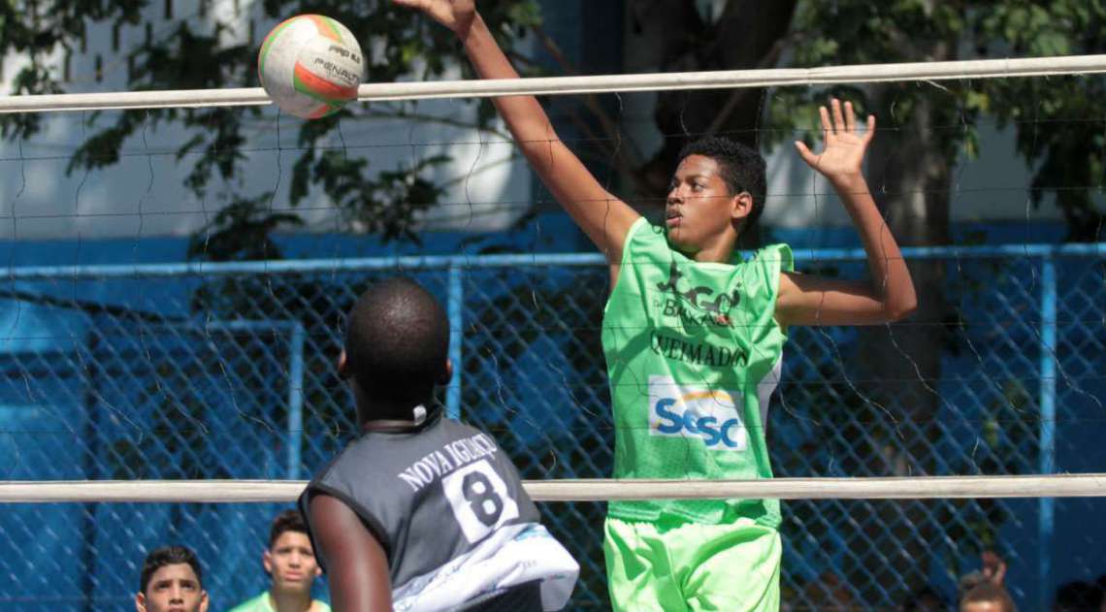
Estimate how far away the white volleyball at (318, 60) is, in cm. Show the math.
Edge pixels: (257, 66), (365, 66)
Real span ≈ 27.5 cm
Span in the image = 365 − 257 = 108 px
Focal length ≈ 3330 px
Distance from the camera = focal length × real span ÷ span in the image = 3330 × 27.5 ÷ 108 = 847.9 cm
